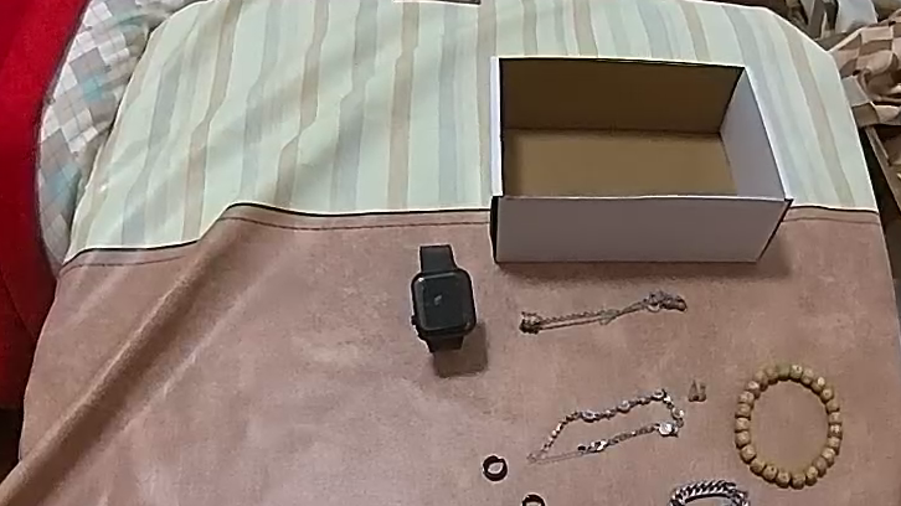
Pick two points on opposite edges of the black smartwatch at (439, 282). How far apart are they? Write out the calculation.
True size ≈ 6.3 cm
Edge pixels: (435, 245), (448, 349)
Size in the image = sqrt((448 - 435)^2 + (349 - 245)^2) = 105 px
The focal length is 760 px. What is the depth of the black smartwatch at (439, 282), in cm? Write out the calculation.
Depth = focal length * true size / size in the image = 760 * 6.3 / 105 = 45.6 cm
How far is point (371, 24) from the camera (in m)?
0.590
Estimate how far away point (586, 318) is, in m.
0.469
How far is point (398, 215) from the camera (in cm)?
50.5
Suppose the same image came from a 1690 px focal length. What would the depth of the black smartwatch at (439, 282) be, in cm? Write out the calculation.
Depth = focal length * true size / size in the image = 1690 * 6.3 / 105 = 101.4 cm
